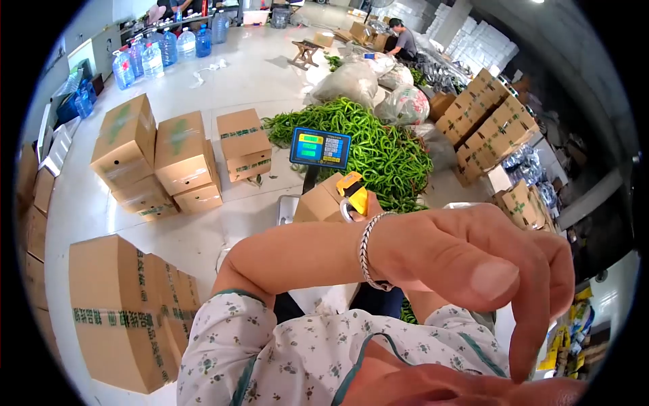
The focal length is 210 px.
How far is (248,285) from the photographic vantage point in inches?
8.22

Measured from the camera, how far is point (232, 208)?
0.916 m

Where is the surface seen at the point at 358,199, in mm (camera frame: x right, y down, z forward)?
(71, -14, 559)

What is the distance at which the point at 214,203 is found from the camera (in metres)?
0.875

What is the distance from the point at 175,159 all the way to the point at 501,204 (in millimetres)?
1880

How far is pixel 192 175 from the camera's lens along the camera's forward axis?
67.6 cm

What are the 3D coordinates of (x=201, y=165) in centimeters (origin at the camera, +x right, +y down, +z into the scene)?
(-49.3, -15.0, 66.3)

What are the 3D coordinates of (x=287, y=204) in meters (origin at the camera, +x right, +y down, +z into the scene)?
(-0.201, -0.001, 0.930)

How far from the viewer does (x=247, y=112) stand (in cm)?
98.1

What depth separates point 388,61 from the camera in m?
1.909

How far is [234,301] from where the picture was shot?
17.5 cm

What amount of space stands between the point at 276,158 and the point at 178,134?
2.048ft

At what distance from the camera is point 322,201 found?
63.8 centimetres

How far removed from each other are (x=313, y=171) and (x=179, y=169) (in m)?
0.587

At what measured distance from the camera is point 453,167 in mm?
1516
